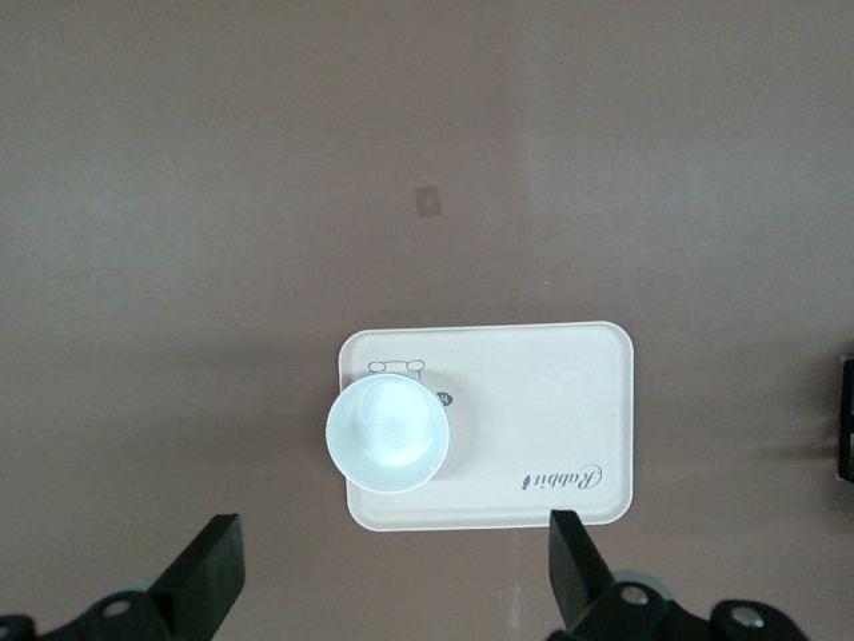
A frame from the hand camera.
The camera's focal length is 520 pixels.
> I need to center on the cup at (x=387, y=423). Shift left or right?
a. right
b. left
b.
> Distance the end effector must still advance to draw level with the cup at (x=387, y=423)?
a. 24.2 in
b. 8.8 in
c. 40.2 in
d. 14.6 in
d.
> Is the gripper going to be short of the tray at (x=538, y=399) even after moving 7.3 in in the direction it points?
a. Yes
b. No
a.
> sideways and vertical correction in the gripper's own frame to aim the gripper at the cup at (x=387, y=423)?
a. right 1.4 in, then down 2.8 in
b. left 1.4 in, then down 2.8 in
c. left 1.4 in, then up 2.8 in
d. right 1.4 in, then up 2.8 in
b.
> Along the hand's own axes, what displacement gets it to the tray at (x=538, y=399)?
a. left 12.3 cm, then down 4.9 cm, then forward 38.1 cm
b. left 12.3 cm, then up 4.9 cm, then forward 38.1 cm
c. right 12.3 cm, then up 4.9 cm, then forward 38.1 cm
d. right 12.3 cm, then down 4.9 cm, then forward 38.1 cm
d.
